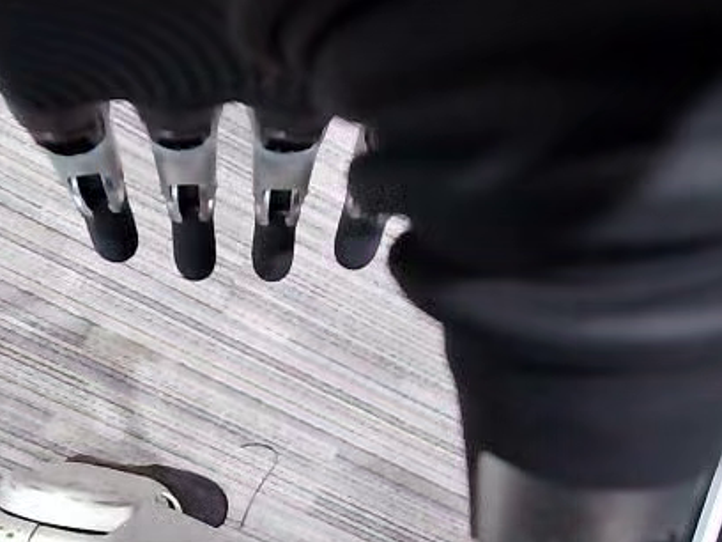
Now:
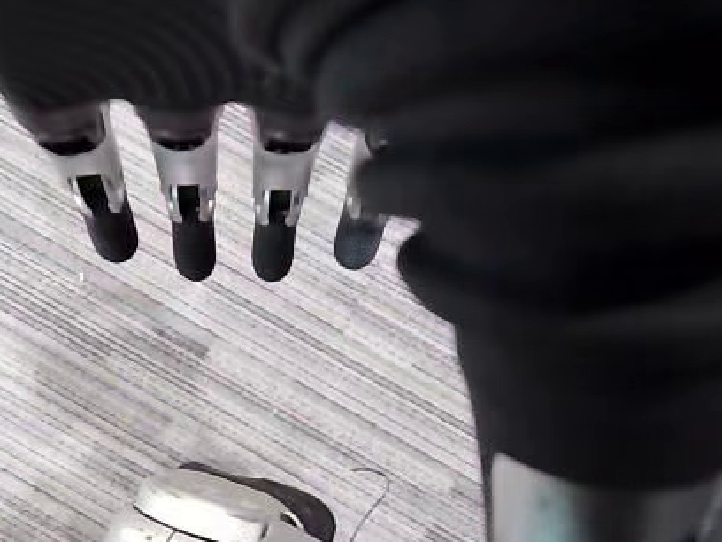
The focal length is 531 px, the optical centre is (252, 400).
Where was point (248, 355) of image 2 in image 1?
[128, 341]
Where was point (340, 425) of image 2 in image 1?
[226, 404]
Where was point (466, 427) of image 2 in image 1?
[345, 396]
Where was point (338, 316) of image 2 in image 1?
[215, 296]
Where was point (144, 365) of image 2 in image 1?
[17, 359]
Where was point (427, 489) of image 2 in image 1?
[313, 458]
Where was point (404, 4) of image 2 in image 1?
on the gripper
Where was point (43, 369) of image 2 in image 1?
out of view
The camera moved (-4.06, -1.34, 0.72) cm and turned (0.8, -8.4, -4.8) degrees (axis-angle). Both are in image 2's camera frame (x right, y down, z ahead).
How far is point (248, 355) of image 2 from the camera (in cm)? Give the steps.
Same point in image 1: (128, 341)
Lens distortion: small
With the camera's turn undone = (128, 341) rotated by (-0.8, 8.4, 4.8) degrees = (213, 343)
Shift in x = 213 - 248 = -35 px
Pixels from centre = 213 - 252 = -39 px
Depth = (focal length * move right - pixels from centre * move ahead) / shift = (531 * (-4.06) - (-39) * 0.72) / (-35) = (-2155.86 - (-28.08)) / (-35) = -2127.78 / (-35) = 60.8 cm
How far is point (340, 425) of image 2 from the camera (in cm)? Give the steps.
Same point in image 1: (226, 404)
Lens distortion: small
With the camera's turn undone = (226, 404) rotated by (-0.8, 8.4, 4.8) degrees = (303, 413)
Shift in x = 303 - 340 = -37 px
Pixels from centre = 303 - 252 = 51 px
Depth = (focal length * move right - pixels from centre * move ahead) / shift = (531 * (-4.06) - 51 * 0.72) / (-37) = (-2155.86 - 36.72) / (-37) = -2192.58 / (-37) = 59.3 cm
